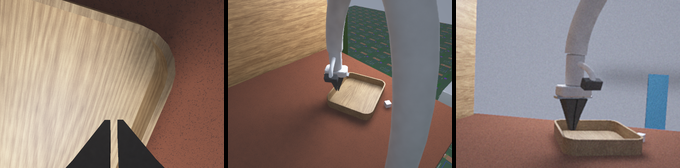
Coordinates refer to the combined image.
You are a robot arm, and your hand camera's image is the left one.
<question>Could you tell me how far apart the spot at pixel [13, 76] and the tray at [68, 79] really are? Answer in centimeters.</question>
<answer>4.7</answer>
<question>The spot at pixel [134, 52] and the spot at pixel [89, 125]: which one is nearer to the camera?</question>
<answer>spot at pixel [134, 52]</answer>
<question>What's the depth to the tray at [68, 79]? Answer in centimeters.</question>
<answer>16.1</answer>
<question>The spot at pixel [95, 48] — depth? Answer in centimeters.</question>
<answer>15.1</answer>
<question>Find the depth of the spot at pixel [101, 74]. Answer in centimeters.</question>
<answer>15.9</answer>
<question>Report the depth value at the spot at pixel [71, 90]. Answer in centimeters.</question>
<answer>16.5</answer>
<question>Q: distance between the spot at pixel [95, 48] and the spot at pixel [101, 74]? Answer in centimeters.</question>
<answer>2.2</answer>
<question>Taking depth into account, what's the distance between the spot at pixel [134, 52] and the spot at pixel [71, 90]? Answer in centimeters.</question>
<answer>6.3</answer>
